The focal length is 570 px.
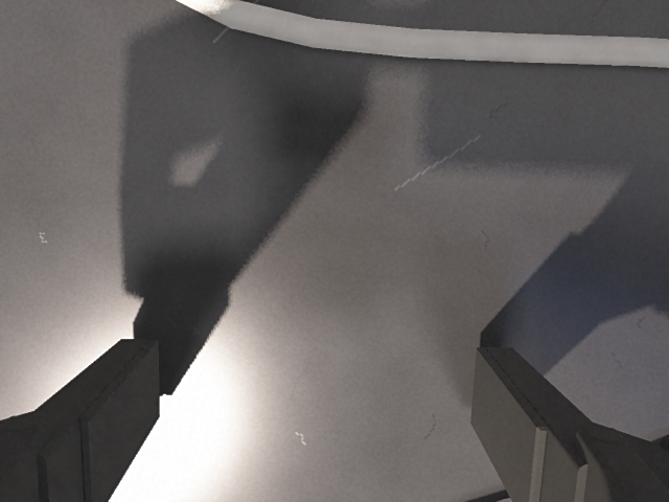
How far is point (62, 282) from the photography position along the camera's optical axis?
5.41 inches

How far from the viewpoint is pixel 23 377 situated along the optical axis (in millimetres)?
142

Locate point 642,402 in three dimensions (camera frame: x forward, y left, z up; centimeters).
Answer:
(14.5, -7.8, -3.8)

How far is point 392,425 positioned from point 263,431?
33mm

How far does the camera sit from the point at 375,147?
132 millimetres

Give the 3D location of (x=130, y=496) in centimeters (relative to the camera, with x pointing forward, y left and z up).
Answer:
(14.9, 5.3, -6.4)

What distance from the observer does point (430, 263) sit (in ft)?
0.45

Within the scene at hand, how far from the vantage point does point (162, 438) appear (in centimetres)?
14.6

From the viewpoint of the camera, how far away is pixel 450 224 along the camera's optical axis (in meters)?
0.14

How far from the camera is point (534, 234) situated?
136 millimetres

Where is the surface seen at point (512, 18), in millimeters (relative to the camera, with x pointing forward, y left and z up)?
(127, -40, 52)

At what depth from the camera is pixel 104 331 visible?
14.0 cm

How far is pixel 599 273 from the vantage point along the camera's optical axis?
5.44 inches

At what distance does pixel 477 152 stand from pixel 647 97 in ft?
0.13
